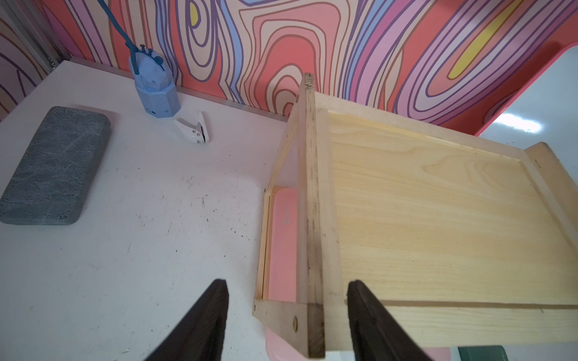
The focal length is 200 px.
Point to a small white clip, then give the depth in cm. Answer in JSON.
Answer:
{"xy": [194, 128], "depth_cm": 38.8}

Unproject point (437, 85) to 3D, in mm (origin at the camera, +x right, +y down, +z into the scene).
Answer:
(299, -175, 410)

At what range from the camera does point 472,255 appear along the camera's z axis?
6.23 inches

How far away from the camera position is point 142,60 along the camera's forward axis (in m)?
0.31

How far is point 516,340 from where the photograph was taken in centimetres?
13.3

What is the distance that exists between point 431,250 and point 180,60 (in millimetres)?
491

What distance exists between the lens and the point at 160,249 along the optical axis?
286 mm

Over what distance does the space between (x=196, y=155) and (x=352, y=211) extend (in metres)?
0.31

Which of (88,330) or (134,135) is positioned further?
(134,135)

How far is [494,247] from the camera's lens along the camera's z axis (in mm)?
169

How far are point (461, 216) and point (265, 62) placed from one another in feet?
1.26

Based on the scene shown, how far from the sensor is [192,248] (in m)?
0.30

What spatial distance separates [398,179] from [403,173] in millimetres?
10

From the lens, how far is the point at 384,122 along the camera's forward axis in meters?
0.20

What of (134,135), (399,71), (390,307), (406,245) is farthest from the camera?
(399,71)

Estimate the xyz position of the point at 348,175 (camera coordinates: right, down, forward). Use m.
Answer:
(0.046, -0.002, 0.160)

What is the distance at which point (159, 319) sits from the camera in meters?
0.25

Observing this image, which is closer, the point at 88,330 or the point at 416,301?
the point at 416,301
